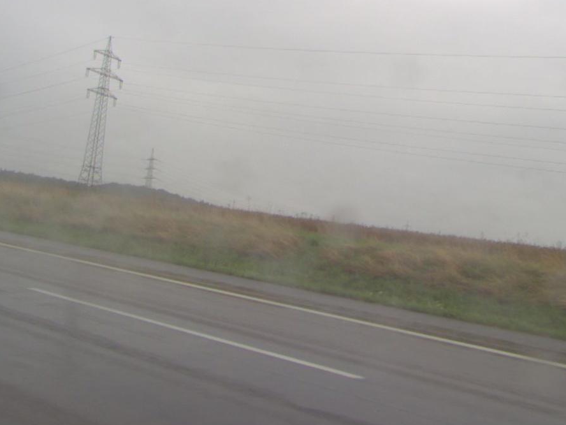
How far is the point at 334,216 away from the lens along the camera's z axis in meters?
29.6

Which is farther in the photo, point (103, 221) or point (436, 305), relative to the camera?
point (103, 221)

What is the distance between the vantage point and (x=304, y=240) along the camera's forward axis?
21.9m

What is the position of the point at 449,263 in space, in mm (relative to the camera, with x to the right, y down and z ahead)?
(4962, 1469, 18269)

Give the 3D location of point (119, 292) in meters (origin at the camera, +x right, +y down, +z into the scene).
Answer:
(-2.76, 1.32, 11.04)

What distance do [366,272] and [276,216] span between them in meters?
11.4

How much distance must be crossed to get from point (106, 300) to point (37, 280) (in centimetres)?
194

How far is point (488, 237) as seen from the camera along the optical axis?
24328 millimetres

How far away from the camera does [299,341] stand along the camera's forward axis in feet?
27.5

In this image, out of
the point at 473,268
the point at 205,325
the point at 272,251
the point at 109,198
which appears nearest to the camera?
the point at 205,325

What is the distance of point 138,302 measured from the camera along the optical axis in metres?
10.0

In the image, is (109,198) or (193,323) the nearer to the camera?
(193,323)

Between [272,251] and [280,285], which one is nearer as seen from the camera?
[280,285]

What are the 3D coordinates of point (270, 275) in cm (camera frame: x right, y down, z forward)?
(-35, 187, 1958)

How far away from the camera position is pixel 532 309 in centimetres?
1544

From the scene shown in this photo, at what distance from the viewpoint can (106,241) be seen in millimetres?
24873

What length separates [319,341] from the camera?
334 inches

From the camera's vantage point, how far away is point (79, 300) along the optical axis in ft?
31.4

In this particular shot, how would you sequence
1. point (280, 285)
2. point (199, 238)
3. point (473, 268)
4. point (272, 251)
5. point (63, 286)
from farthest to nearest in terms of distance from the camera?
point (199, 238), point (272, 251), point (473, 268), point (280, 285), point (63, 286)

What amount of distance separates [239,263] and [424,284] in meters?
6.37

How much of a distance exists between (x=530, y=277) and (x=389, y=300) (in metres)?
4.71

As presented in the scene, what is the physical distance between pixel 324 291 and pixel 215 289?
3581 mm

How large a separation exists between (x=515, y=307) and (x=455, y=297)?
1666 millimetres
